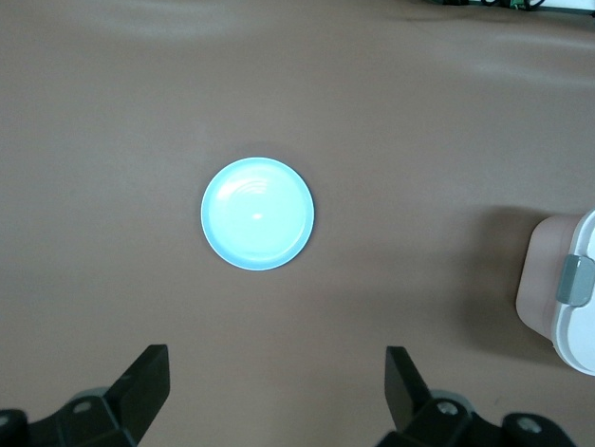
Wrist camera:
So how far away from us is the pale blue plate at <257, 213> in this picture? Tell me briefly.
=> Around 24.2 in.
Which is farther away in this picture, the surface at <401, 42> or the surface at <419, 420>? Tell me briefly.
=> The surface at <401, 42>, by depth.
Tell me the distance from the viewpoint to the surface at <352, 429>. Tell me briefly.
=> I'd say 24.9 in.
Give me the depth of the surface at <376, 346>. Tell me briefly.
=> Looks like 24.7 in.
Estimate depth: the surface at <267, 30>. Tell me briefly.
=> About 24.1 in.
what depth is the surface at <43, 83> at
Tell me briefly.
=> About 24.2 in.
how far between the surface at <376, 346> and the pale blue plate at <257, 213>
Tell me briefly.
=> Best guess: 12.1 in.
